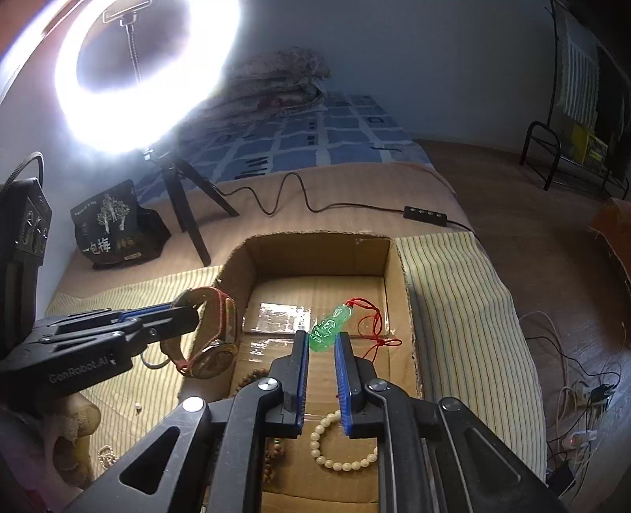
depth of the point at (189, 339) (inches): 10.2
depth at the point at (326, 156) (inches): 21.5
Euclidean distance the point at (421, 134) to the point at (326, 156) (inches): 48.5
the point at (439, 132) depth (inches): 51.3
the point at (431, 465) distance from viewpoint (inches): 2.1
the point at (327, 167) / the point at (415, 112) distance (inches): 49.6
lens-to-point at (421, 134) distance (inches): 52.7
